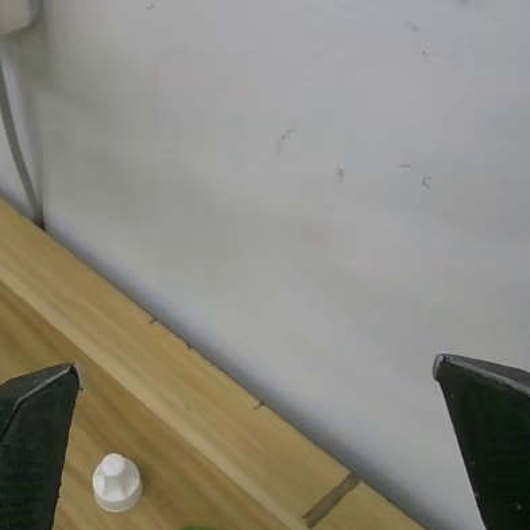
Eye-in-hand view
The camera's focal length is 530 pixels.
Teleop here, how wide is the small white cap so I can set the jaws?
Roughly 2.5cm

